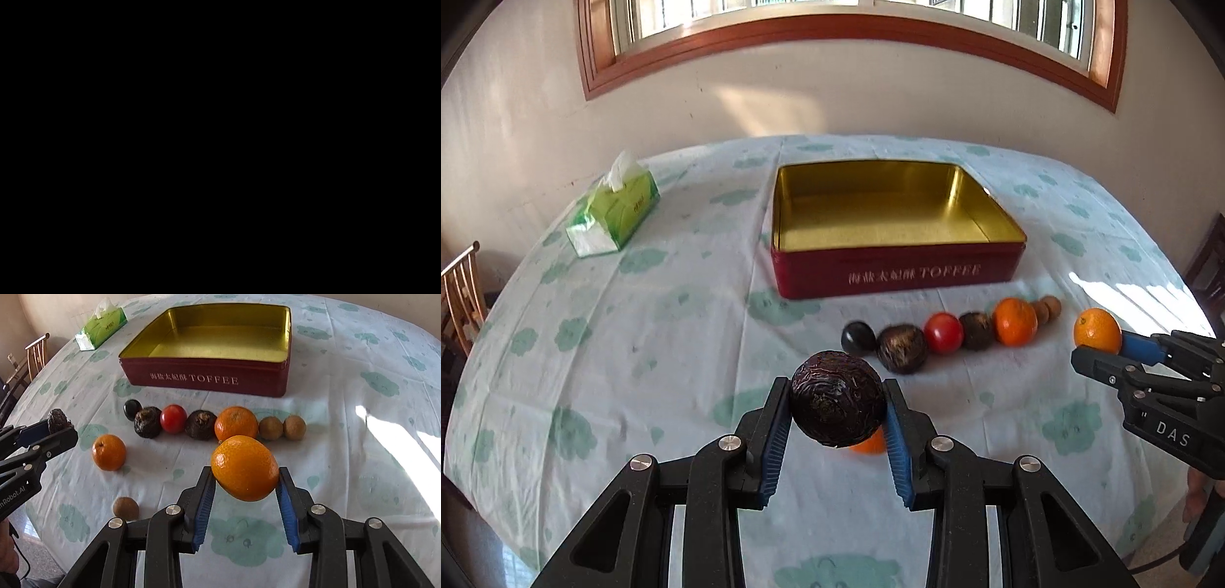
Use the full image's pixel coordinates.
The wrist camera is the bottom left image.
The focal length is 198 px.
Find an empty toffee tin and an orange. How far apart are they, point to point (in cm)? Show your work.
Empty toffee tin: pixel (211, 378), depth ≈ 22.8 cm
Orange: pixel (245, 468), depth ≈ 9.8 cm
Offset in the image plane ≈ 8.4 cm
Depth offset = 22.8 − 9.8 = 13.0 cm
Straight-line distance = √(offset in the image plane² + depth offset²) = √(8.4² + 13.0²) = 15.5 cm
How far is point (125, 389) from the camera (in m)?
0.26
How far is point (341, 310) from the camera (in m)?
0.40
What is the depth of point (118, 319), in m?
0.40
